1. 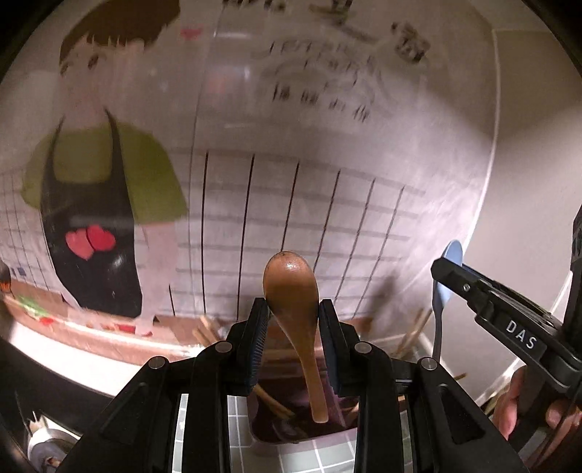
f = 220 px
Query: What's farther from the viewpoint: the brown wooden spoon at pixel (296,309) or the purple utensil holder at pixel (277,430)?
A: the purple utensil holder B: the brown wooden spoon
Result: A: the purple utensil holder
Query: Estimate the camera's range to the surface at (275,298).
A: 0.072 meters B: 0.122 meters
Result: B: 0.122 meters
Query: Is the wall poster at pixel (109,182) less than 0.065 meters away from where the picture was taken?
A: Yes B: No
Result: B: No
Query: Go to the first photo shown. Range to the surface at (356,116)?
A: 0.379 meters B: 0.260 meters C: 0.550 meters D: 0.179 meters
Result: D: 0.179 meters
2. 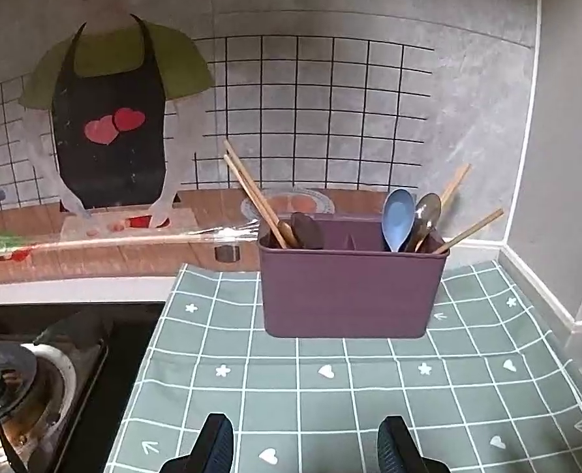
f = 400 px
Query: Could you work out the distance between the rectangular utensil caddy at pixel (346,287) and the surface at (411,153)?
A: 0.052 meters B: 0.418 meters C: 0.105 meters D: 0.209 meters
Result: D: 0.209 meters
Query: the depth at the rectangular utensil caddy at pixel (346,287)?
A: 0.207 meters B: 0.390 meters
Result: B: 0.390 meters
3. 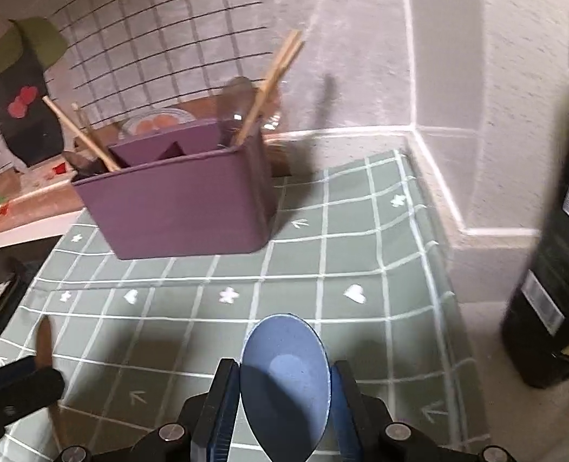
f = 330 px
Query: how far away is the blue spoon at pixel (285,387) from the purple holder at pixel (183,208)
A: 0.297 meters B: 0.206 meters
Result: B: 0.206 meters
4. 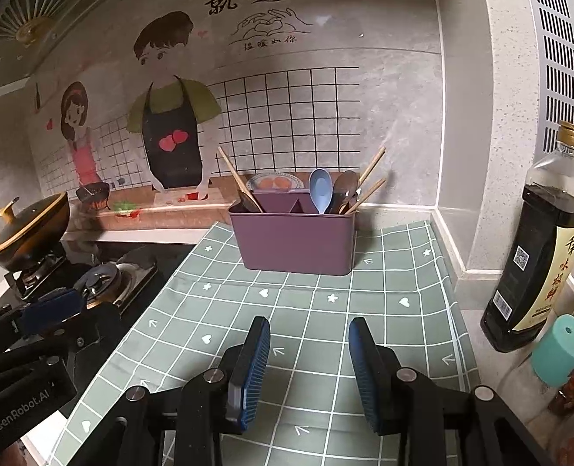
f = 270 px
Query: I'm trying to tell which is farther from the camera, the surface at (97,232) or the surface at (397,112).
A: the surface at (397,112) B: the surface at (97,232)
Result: B: the surface at (97,232)
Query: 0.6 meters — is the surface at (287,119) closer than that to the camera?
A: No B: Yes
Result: B: Yes
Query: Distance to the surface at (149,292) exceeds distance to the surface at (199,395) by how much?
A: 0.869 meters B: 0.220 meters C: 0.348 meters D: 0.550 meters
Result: C: 0.348 meters
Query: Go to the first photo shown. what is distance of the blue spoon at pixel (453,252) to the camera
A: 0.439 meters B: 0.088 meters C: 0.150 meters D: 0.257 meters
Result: C: 0.150 meters
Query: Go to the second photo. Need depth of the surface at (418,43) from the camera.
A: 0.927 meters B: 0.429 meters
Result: B: 0.429 meters
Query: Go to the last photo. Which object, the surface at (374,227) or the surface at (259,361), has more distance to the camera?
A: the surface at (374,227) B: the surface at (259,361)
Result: A: the surface at (374,227)
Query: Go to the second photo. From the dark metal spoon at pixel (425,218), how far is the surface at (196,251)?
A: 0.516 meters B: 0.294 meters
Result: B: 0.294 meters
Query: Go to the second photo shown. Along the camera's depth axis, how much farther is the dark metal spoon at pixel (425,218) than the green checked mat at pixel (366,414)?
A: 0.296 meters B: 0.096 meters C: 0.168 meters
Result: B: 0.096 meters
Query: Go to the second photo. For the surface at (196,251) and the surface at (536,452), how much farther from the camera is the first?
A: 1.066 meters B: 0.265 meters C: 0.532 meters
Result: B: 0.265 meters
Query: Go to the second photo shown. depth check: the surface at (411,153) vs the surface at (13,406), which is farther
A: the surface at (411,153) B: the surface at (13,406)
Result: A: the surface at (411,153)
